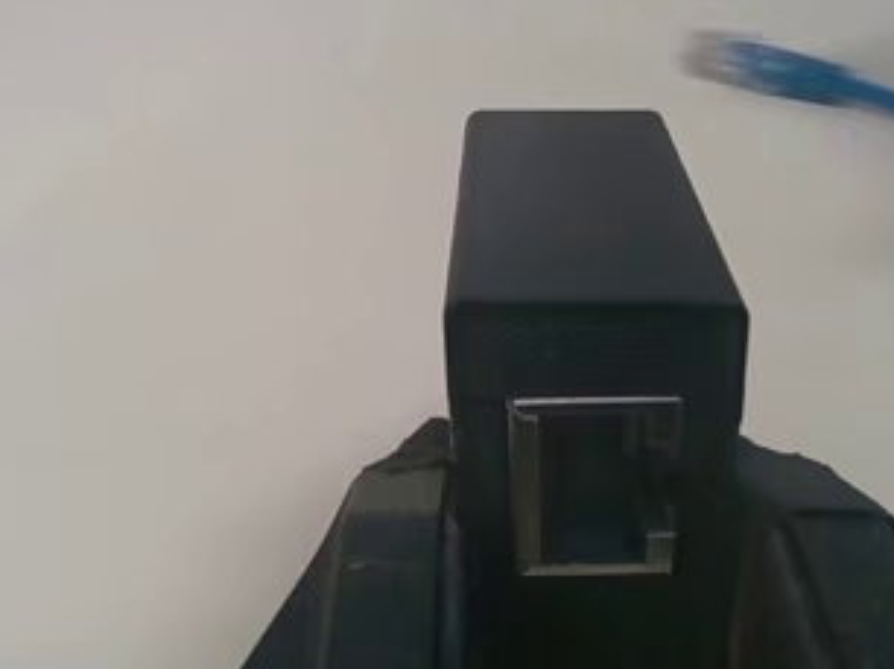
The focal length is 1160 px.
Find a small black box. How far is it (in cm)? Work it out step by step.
Pixel: (594, 425)
Edge pixels: (457, 512), (734, 512)
Span in the image = 734 - 457 = 277 px
True span ~ 1.9 cm
Distance from the camera = focal length * true span / span in the image = 1160 * 1.9 / 277 = 8.0 cm
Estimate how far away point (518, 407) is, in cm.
7.7
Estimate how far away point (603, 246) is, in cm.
8.3
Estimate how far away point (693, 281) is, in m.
0.078
